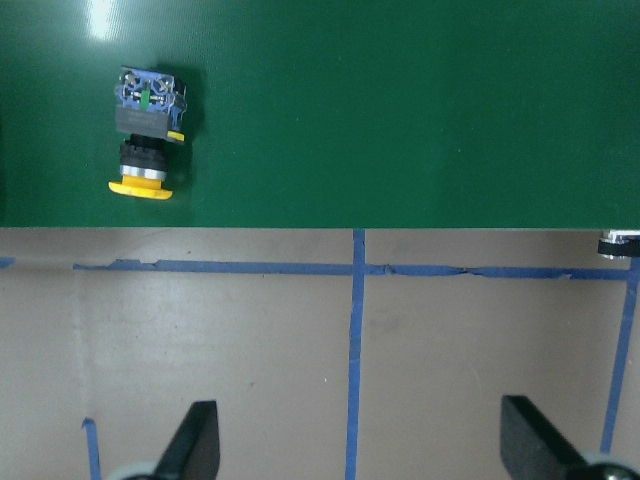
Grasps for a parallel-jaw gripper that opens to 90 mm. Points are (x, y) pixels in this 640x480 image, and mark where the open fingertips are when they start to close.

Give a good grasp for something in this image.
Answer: [[110, 130], [199, 137]]

